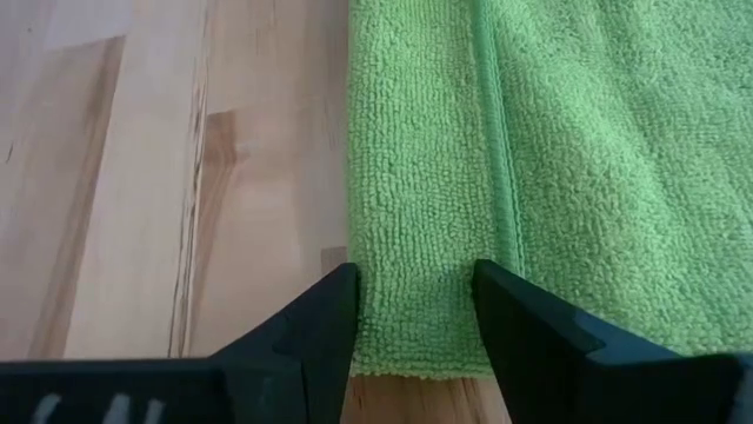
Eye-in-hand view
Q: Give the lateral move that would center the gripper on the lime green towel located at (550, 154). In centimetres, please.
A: right by 4.2 cm
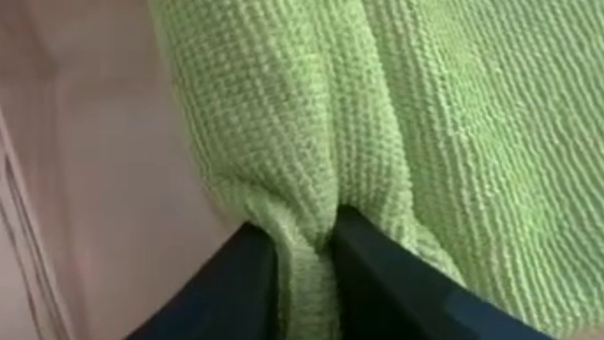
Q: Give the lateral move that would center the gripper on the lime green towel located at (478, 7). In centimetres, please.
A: right by 4.4 cm
